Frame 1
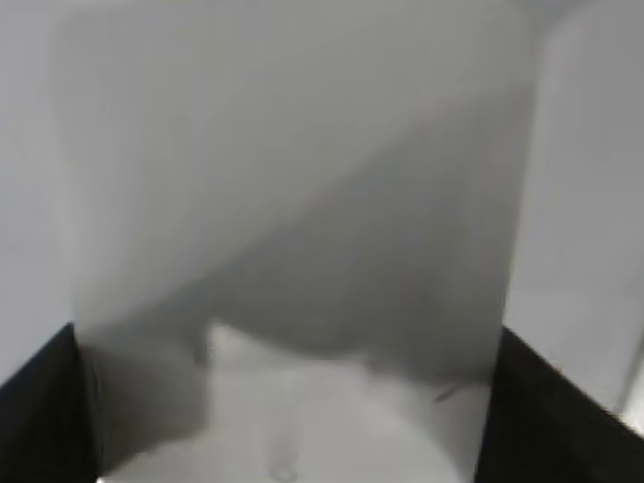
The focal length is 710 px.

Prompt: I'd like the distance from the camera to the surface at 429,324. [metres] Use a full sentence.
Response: The depth at the surface at 429,324 is 0.103 m.

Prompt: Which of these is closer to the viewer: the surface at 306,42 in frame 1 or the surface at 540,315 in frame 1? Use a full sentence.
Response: Comparing how far the surface at 306,42 in frame 1 and the surface at 540,315 in frame 1 are from the camera, the nearer is the surface at 306,42 in frame 1.

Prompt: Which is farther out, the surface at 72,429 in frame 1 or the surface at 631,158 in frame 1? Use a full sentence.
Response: Seen from the camera, of the surface at 72,429 in frame 1 and the surface at 631,158 in frame 1 the further one is the surface at 631,158 in frame 1.

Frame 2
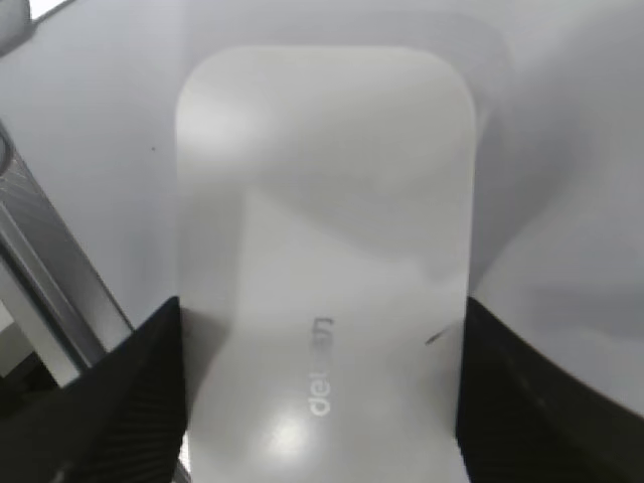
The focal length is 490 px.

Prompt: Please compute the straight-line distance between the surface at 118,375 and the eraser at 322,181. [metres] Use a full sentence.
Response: Taking depth into account, the surface at 118,375 and the eraser at 322,181 are 0.050 m apart.

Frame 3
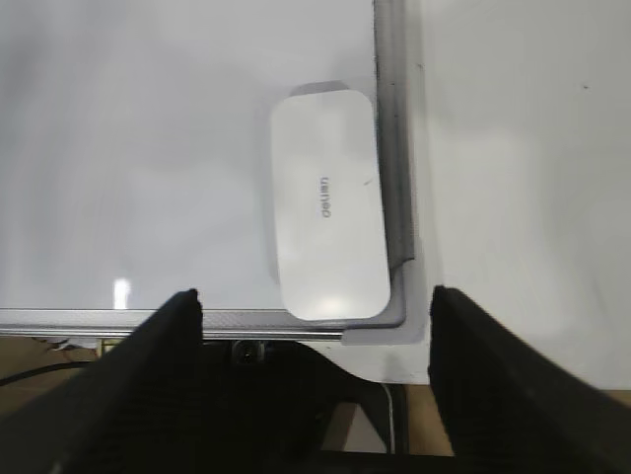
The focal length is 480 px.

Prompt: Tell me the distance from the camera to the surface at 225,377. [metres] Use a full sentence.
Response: Along the camera's viewing axis, the surface at 225,377 is 0.329 m out.

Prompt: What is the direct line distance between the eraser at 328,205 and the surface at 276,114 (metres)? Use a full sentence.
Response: Measured in 3D, the distance from the eraser at 328,205 to the surface at 276,114 is 0.069 m.

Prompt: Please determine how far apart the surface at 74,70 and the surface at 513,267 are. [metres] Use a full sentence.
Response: Measured in 3D, the distance from the surface at 74,70 to the surface at 513,267 is 0.336 m.

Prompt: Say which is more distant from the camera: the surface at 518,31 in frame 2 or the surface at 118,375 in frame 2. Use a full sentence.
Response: Given the surface at 518,31 in frame 2 and the surface at 118,375 in frame 2, the farther one from the lens is the surface at 518,31 in frame 2.

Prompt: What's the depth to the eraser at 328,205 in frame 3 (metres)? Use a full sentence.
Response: The camera sees the eraser at 328,205 in frame 3 at a depth of 0.278 m.

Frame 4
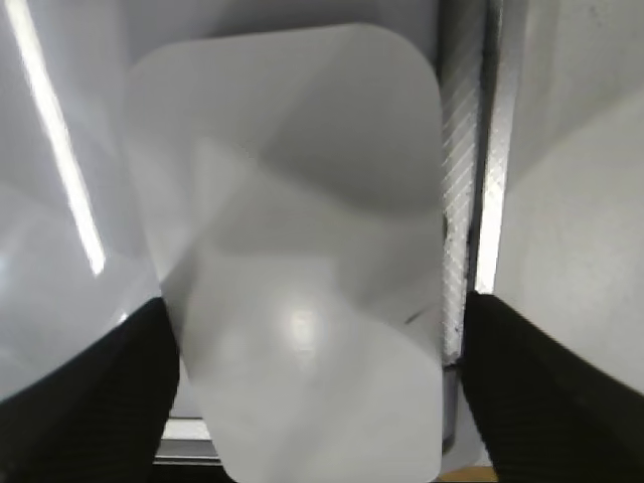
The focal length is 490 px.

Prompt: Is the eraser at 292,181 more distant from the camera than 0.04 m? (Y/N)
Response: Y.

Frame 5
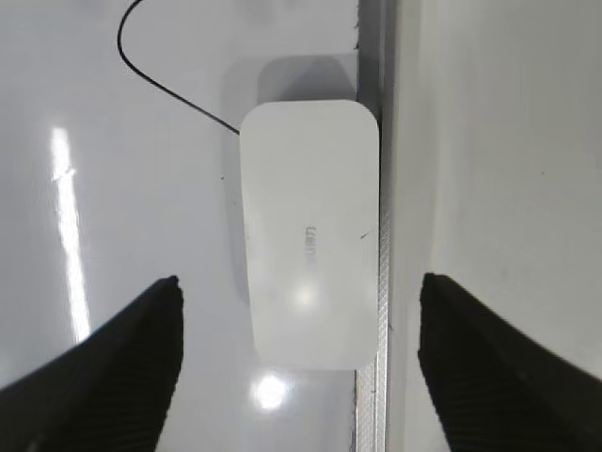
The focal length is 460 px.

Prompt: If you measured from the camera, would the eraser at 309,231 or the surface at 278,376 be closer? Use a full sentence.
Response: Depth-wise, of the eraser at 309,231 and the surface at 278,376, the nearer is the eraser at 309,231.

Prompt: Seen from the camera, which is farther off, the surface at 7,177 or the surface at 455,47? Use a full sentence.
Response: Of the surface at 7,177 and the surface at 455,47, the more distant from the viewpoint is the surface at 7,177.

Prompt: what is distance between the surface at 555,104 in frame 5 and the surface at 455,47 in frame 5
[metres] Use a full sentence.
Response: The Euclidean distance from the surface at 555,104 in frame 5 to the surface at 455,47 in frame 5 measures 0.055 m.

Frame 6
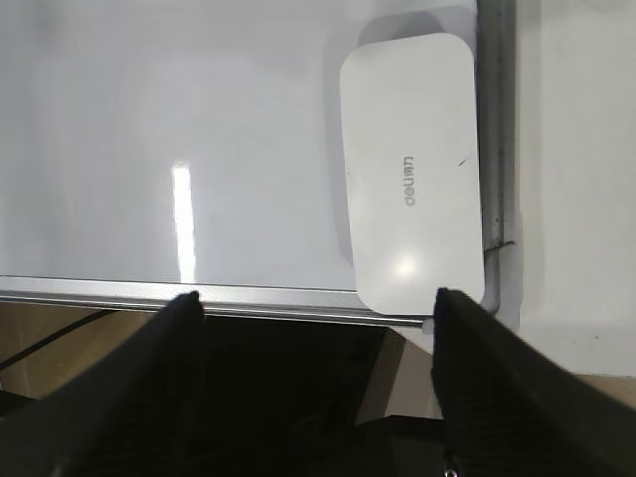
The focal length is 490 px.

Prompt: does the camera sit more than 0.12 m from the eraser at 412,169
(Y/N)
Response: Y.

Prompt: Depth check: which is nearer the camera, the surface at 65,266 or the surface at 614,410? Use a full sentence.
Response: Of the surface at 65,266 and the surface at 614,410, nearest the camera position is the surface at 614,410.

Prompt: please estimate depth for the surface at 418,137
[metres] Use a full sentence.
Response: The surface at 418,137 sits 0.230 m from the camera.

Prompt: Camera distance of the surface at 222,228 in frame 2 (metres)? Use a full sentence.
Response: From where the picture was taken, the surface at 222,228 in frame 2 is about 0.101 m away.

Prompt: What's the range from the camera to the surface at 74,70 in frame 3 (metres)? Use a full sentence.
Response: The surface at 74,70 in frame 3 appears at a camera distance of 0.362 m.

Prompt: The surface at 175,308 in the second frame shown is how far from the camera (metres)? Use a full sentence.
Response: The surface at 175,308 in the second frame shown is at a depth of 0.107 m.

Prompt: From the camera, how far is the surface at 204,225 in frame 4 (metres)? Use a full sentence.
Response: Measured from the camera, the surface at 204,225 in frame 4 is 0.107 m away.

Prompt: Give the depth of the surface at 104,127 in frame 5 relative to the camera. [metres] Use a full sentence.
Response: From where the picture was taken, the surface at 104,127 in frame 5 is about 0.245 m away.

